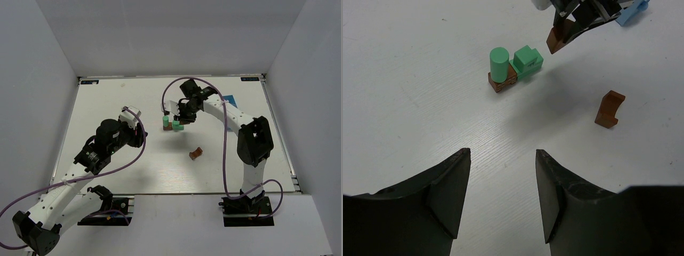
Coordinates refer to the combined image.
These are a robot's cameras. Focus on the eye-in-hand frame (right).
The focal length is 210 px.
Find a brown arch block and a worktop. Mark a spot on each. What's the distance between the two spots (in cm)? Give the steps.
Brown arch block: pixel (609, 109), depth ≈ 38.1 cm
Worktop: pixel (407, 80), depth ≈ 39.0 cm
Difference across the image ≈ 37.9 cm
Depth difference = 39.0 − 38.1 = 0.9 cm
Total distance = √(difference across the image² + depth difference²) = √(37.9² + 0.9²) = 37.9 cm
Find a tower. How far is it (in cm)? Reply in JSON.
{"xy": [503, 72], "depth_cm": 33.9}
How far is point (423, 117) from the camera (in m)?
0.372
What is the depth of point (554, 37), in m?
0.306
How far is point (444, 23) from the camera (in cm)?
43.1
